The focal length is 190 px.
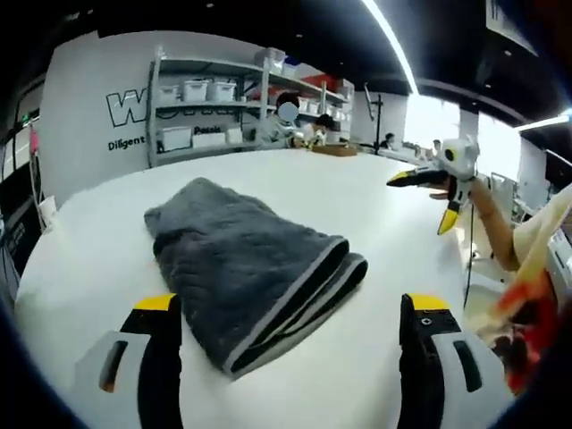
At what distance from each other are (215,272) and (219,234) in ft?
0.21

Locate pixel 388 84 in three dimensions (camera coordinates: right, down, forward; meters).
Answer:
(2.744, -3.605, 3.808)

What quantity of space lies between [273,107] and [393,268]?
284.1cm

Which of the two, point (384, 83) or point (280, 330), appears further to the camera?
point (384, 83)

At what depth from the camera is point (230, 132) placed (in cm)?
238.1

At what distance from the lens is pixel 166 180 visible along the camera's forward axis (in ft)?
1.84

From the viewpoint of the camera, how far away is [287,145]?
1557mm

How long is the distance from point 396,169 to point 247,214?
1.15m

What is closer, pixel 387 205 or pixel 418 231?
pixel 418 231

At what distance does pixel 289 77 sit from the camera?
243.2 cm

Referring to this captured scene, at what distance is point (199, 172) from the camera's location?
65.5 cm

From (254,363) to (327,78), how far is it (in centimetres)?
522.2

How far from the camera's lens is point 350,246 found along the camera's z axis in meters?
0.28

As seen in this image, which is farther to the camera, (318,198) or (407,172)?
(318,198)

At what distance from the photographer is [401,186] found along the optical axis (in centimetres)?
33.4

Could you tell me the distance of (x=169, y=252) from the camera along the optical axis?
0.647 feet

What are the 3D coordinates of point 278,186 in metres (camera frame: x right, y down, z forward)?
(-0.032, -0.078, 0.530)

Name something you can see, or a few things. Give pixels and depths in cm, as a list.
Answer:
- round white table (375, 214): 39.3 cm
